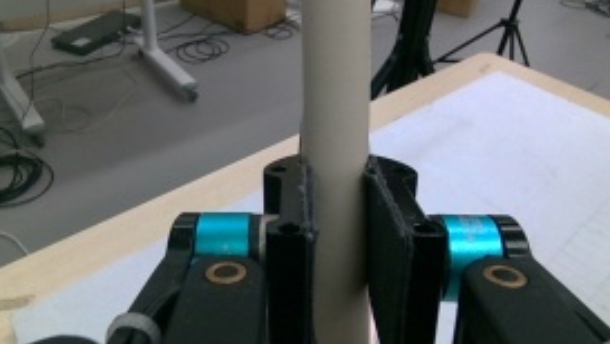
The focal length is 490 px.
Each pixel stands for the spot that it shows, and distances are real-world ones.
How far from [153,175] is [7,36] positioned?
1.291 meters

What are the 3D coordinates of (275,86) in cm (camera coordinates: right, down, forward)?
(-12.5, -36.5, 205.9)

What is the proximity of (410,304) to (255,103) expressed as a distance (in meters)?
1.892

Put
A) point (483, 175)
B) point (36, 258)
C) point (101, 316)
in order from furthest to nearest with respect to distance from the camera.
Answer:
point (483, 175) > point (36, 258) > point (101, 316)

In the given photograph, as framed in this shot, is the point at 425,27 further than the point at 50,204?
Yes

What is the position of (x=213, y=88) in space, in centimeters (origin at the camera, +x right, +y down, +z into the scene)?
(-38.2, -34.8, 200.1)

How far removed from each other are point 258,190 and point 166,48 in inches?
74.97

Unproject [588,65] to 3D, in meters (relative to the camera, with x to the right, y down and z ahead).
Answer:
(1.449, -0.543, 2.516)

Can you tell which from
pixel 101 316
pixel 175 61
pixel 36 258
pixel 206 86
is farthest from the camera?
pixel 175 61

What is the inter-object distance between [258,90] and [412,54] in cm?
65.4

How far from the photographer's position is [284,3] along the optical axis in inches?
99.15

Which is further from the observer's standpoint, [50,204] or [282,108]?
[282,108]

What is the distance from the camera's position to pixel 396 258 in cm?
8.0

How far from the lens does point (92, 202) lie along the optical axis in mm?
1414

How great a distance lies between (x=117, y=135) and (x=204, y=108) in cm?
35.1

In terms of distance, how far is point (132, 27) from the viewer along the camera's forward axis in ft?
7.615

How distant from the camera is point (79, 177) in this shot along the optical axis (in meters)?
1.489

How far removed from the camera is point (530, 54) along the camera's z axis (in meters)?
2.575

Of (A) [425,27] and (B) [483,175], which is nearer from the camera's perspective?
(B) [483,175]

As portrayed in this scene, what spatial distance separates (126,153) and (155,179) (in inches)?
7.14

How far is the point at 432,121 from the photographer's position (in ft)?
2.268

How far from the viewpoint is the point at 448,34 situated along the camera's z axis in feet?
8.893

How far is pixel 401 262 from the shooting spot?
0.079 metres
